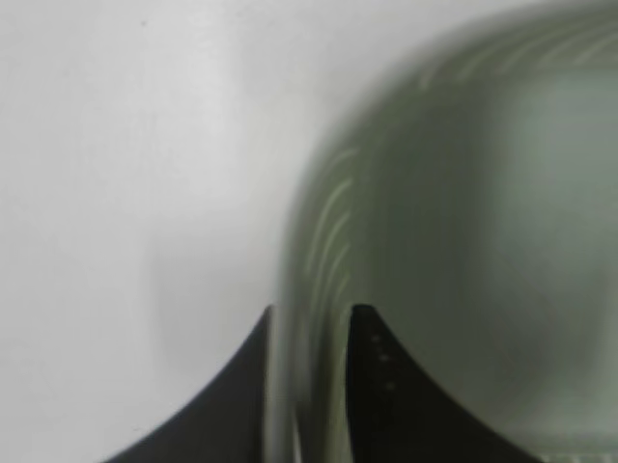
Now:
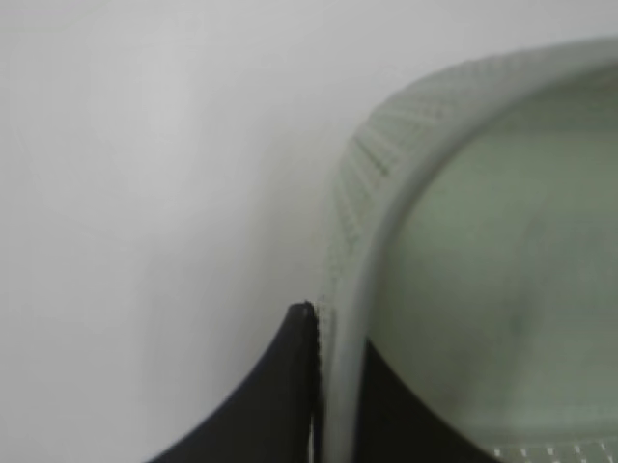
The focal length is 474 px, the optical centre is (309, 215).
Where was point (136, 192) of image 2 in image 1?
[139, 374]
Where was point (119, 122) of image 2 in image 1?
[112, 306]
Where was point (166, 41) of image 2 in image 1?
[158, 215]
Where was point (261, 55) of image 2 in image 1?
[275, 220]
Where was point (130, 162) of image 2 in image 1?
[130, 345]
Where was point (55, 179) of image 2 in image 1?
[51, 366]
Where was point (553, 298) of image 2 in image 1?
out of view
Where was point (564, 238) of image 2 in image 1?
out of view
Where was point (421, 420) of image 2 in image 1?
on the gripper
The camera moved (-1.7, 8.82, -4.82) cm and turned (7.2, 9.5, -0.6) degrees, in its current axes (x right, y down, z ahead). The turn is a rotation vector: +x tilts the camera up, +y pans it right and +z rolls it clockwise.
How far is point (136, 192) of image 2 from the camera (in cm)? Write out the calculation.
Match in image 1: (139, 374)
Lens distortion: small
With the camera's turn undone = (139, 374) rotated by (-7.2, -9.5, 0.6) degrees = (29, 458)
Shift in y = 458 − 192 = 266 px
Pixels from centre = 458 − 215 = 243 px
Depth = (focal length × move down − pixels from centre × move ahead) ÷ shift = (474 × 8.82 − 243 × (-4.82)) ÷ 266 = (4180.68 − (-1171.26)) ÷ 266 = 5351.94 ÷ 266 = 20.1 cm
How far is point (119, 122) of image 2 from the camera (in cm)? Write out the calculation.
Match in image 1: (112, 306)
Lens distortion: small
With the camera's turn undone = (112, 306) rotated by (-7.2, -9.5, 0.6) degrees = (1, 379)
Shift in y = 379 − 122 = 257 px
Pixels from centre = 379 − 215 = 164 px
Depth = (focal length × move down − pixels from centre × move ahead) ÷ shift = (474 × 8.82 − 164 × (-4.82)) ÷ 257 = (4180.68 − (-790.48)) ÷ 257 = 4971.16 ÷ 257 = 19.3 cm
